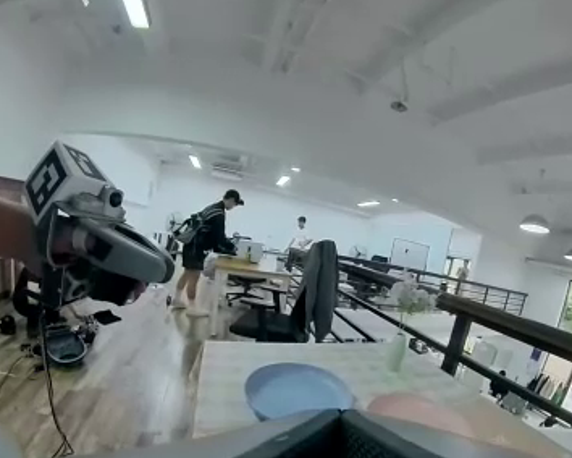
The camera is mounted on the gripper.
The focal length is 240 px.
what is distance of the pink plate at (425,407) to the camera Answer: about 17.5 in
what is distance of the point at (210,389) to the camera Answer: about 19.3 in
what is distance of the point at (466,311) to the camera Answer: about 28.3 in
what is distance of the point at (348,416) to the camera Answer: about 3.2 in
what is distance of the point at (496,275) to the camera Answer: about 171.3 in
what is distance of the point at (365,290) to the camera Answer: about 167.8 in
